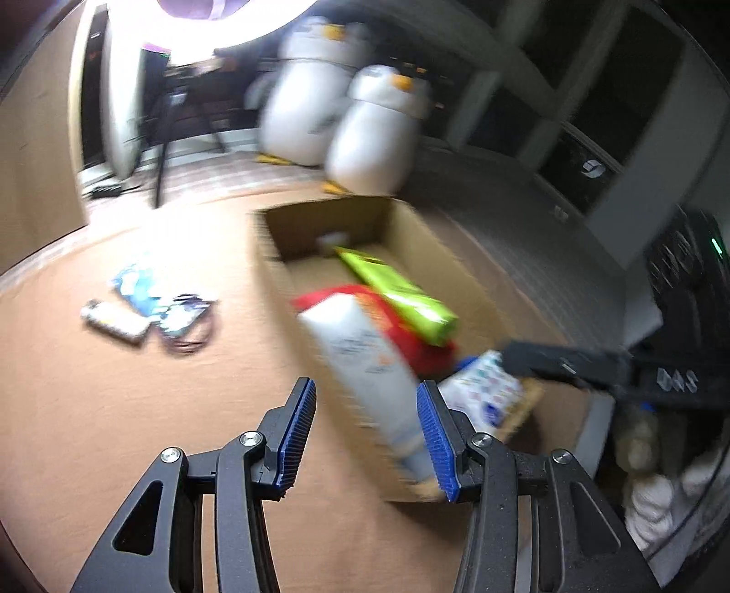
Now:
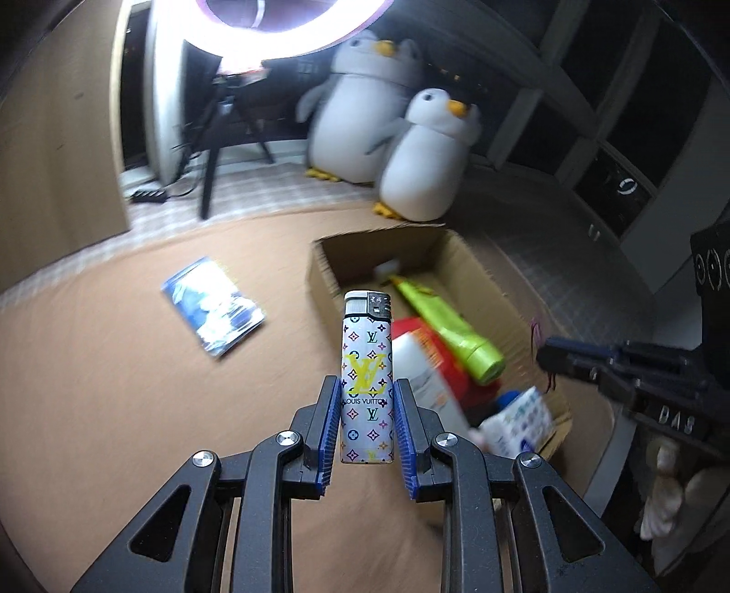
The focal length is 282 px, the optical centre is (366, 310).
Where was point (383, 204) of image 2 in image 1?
[332, 182]
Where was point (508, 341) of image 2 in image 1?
[463, 304]
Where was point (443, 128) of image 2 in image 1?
[390, 103]
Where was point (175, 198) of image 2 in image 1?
[131, 190]
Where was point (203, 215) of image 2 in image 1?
[156, 204]
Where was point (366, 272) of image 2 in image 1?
[309, 244]
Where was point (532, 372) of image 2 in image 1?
[490, 333]
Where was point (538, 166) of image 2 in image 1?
[498, 148]
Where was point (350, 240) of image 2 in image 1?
[292, 212]
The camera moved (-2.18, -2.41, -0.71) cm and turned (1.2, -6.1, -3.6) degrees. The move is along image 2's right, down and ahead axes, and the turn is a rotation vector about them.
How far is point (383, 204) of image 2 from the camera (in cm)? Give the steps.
Same point in image 1: (332, 182)
Lens distortion: too large to triangulate
Depth by eye: about 40.2 cm
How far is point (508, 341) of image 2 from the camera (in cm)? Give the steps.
Same point in image 1: (463, 304)
Lens distortion: too large to triangulate
Depth by eye: about 27.4 cm
